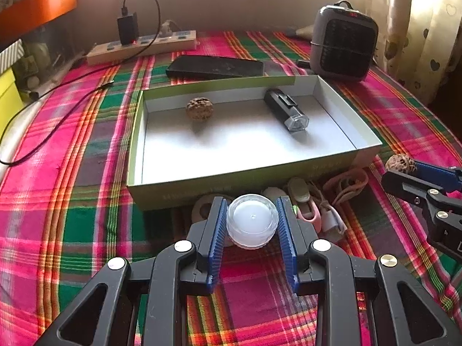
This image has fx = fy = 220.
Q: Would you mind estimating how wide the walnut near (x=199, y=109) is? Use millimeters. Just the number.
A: 30
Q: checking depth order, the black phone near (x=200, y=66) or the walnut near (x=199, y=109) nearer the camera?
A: walnut
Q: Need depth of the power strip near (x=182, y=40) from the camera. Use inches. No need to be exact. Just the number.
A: 16
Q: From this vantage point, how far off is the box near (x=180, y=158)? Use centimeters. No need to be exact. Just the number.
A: 22
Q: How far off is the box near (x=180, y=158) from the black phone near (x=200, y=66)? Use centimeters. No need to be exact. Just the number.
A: 19
